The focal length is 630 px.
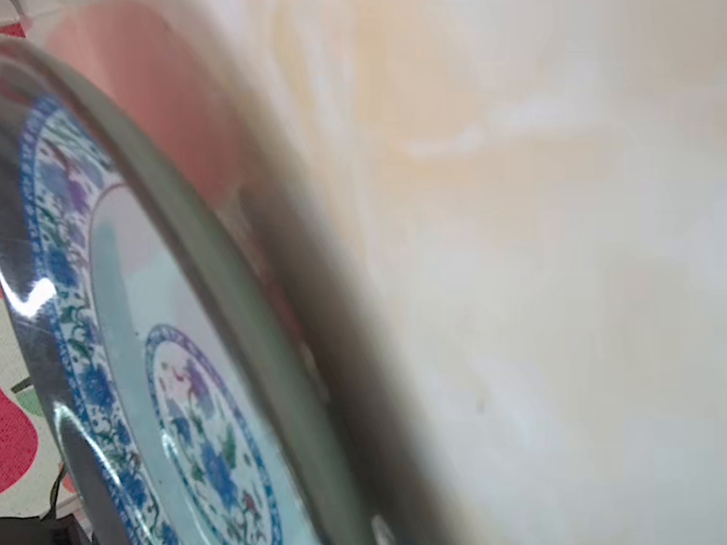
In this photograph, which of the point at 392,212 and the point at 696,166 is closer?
the point at 696,166

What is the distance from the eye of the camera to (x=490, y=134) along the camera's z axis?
0.133 ft

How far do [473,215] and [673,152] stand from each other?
0.051 ft

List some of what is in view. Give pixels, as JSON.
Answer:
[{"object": "plate", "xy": [209, 450]}]

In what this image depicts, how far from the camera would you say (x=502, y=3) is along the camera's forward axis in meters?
0.037

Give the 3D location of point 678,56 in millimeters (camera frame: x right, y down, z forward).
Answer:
(15, -9, 30)

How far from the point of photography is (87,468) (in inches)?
7.86

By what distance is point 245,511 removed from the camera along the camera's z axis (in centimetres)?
13.5

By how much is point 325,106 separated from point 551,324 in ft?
0.098

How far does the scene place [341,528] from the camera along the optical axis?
70 millimetres

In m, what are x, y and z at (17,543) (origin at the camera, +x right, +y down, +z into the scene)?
(-0.135, 0.100, 0.242)

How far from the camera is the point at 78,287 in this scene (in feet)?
0.528

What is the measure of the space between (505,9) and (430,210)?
0.053 feet

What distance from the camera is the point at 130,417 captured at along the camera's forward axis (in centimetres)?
17.2

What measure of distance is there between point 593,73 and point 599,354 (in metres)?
0.016

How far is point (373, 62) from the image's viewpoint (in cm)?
4.9
